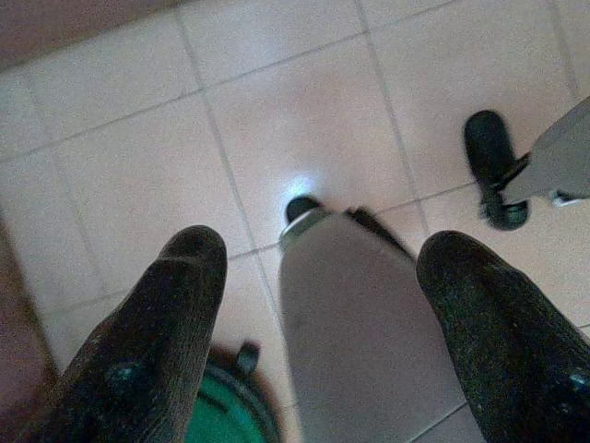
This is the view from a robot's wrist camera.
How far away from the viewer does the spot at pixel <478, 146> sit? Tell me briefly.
The depth is 23.0 inches.

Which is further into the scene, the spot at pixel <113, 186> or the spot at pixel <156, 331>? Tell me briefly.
Probably the spot at pixel <113, 186>.

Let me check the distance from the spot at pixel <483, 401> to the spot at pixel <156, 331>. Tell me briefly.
Just about 2.5 inches.

